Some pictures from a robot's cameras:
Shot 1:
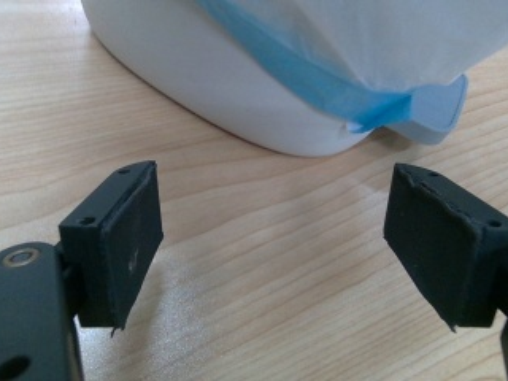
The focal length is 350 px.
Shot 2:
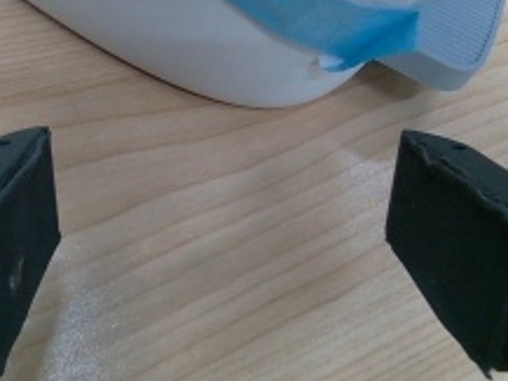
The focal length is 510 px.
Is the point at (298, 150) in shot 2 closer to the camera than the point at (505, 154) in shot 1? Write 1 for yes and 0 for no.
1
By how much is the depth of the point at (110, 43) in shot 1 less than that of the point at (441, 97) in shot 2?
0.035 m
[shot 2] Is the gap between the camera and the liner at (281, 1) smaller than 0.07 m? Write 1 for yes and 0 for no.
0
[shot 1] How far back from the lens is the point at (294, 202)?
0.157 m
